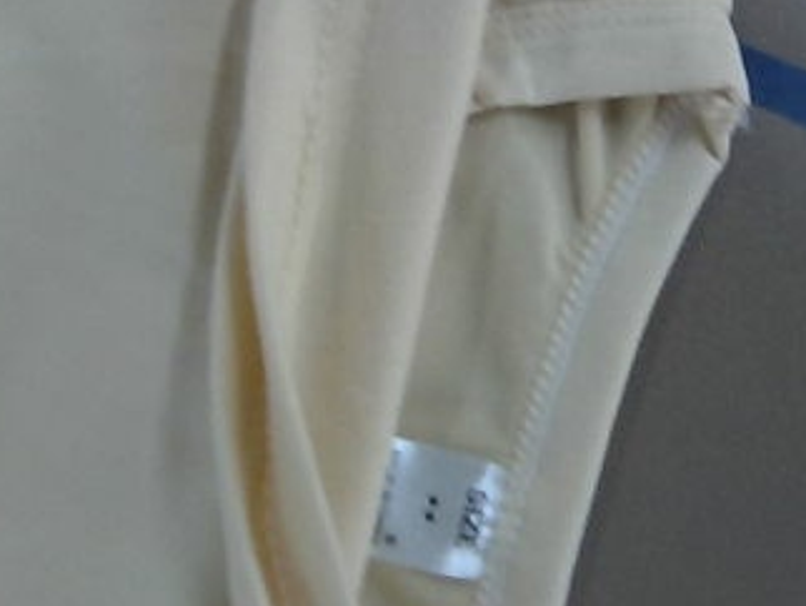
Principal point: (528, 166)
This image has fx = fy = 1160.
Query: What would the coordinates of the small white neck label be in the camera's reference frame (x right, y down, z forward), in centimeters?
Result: [-1.7, 6.0, 20.2]
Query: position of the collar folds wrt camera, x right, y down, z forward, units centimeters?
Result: [-2.6, -1.7, 20.1]
